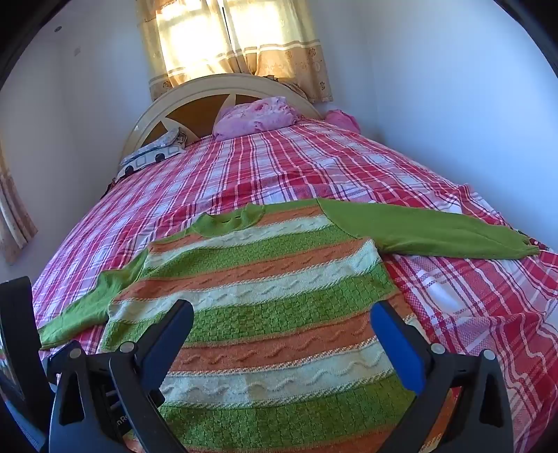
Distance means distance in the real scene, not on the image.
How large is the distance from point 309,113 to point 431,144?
40.12 inches

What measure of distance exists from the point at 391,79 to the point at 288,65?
0.903 meters

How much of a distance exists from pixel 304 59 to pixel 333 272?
188.5cm

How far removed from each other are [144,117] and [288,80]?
131.9 cm

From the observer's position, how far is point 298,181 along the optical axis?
503mm

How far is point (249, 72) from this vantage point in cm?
136.9

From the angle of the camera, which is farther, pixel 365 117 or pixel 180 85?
pixel 365 117

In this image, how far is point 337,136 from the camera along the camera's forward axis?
0.878 metres

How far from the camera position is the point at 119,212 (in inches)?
25.54

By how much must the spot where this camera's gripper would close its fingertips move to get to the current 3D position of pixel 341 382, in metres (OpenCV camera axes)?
(0.050, 0.084, 0.019)

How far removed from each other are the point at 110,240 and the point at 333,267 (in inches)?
23.67

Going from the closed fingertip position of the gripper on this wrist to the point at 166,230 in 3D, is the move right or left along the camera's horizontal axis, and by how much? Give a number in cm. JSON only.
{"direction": "left", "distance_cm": 27.0}

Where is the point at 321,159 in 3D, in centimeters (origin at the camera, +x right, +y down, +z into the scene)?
(12.6, -25.7, 63.1)

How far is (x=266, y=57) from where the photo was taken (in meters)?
1.303

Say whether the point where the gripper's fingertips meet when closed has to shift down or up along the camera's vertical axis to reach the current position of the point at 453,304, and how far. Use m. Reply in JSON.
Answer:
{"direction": "down", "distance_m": 0.035}

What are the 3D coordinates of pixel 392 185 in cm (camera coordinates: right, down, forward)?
(25.4, -12.7, 43.3)

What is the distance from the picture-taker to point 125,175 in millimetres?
1275

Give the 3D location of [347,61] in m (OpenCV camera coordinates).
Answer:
(0.586, -1.585, 1.331)

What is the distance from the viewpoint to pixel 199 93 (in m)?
1.383

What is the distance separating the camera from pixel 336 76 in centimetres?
141.3

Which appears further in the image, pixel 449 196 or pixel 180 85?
pixel 180 85

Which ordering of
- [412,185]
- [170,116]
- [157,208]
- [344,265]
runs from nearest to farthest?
1. [344,265]
2. [412,185]
3. [157,208]
4. [170,116]

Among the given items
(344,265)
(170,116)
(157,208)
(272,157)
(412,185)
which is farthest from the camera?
(170,116)

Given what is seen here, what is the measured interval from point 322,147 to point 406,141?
129.0 centimetres

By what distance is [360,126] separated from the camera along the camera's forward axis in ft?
5.512

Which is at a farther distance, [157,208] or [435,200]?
[157,208]

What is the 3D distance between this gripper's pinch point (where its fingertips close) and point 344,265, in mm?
149
